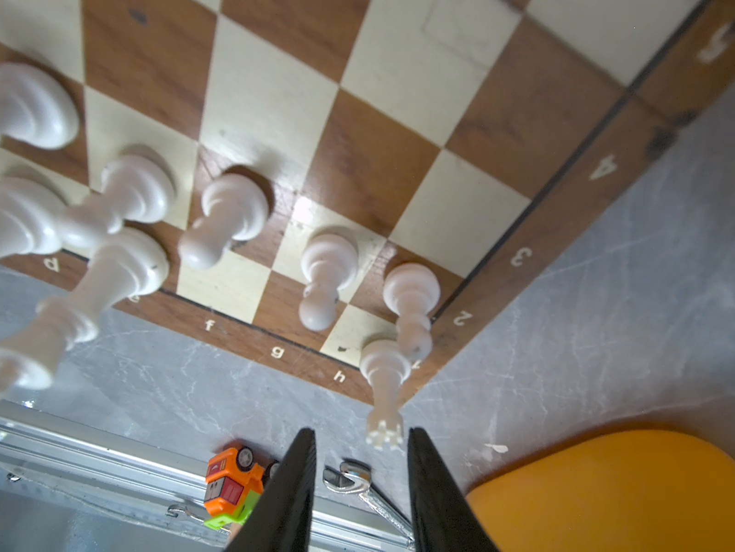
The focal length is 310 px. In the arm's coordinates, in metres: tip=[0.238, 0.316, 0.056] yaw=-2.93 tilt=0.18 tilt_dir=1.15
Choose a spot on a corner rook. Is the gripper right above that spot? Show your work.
Corner rook: pixel (384, 377)
Going straight down, the gripper lands at: (365, 368)
Error right in the image ≈ 0.006 m
Error up in the image ≈ 0.014 m (as if seen from straight overhead; perspective puts the point's pixel below the landing spot)
Image right, in the arm's axes = (cos(yaw), sin(yaw)) = (cos(-2.93), sin(-2.93)) = (-0.978, -0.210)
Image up, in the arm's axes = (-sin(yaw), cos(yaw)) = (0.210, -0.978)
Move = error right · image right + error up · image up = 0.006 · (-0.978, -0.210) + 0.014 · (0.210, -0.978) = (-0.003, -0.015) m
Target = tip + move = (0.238, 0.316) + (-0.003, -0.015) = (0.235, 0.301) m
Distance to move = √((-0.003)² + (-0.015)²) = 0.015 m
Lined up (within 0.02 m)? 0.015 < 0.02, so yes
